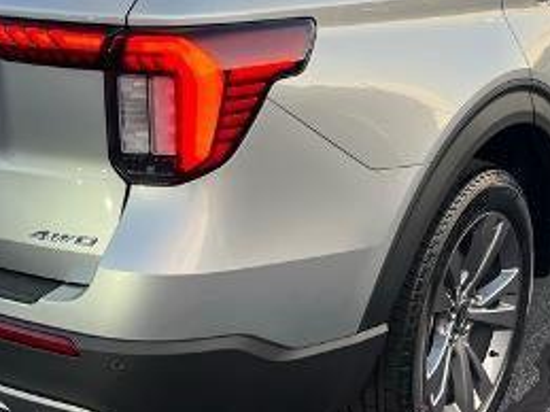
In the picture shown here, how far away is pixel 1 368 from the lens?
212cm

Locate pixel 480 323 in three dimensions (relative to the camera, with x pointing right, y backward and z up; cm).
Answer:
(57, -295, -32)

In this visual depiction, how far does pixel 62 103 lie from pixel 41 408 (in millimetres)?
643

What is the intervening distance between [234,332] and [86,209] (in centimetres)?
39

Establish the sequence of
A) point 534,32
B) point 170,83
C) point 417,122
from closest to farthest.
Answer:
1. point 170,83
2. point 417,122
3. point 534,32

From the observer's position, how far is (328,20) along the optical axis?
2.16 m

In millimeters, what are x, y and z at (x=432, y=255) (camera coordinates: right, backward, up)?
(375, -2526, -117)

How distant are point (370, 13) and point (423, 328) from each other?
2.64 ft

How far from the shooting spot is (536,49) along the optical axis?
9.44ft

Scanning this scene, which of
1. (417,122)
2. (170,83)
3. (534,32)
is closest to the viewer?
(170,83)

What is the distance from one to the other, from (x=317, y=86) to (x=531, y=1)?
1.02 m

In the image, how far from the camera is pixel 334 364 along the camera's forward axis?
7.64 ft

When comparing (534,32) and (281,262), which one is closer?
(281,262)

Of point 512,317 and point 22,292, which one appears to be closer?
point 22,292

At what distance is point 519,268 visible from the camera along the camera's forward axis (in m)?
3.07

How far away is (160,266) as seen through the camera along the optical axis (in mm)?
1965

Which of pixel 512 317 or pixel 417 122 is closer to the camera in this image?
pixel 417 122

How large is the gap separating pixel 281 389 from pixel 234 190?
50cm

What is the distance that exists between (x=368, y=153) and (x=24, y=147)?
74 centimetres

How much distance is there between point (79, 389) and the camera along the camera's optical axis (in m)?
2.06

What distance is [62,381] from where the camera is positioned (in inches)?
80.9

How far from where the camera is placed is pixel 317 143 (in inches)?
84.1

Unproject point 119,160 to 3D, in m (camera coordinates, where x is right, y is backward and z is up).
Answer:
(-0.30, -1.97, 0.09)
